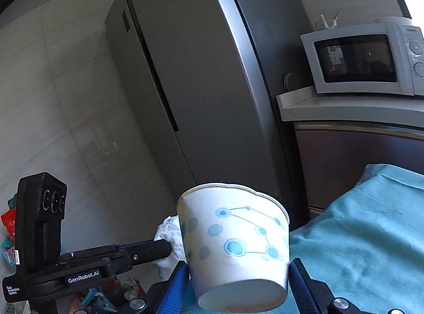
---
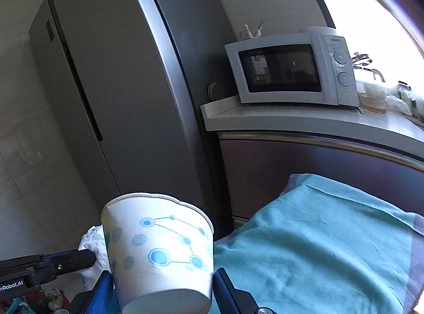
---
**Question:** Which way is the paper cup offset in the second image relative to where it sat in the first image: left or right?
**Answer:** left

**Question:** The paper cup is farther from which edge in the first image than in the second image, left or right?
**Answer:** left

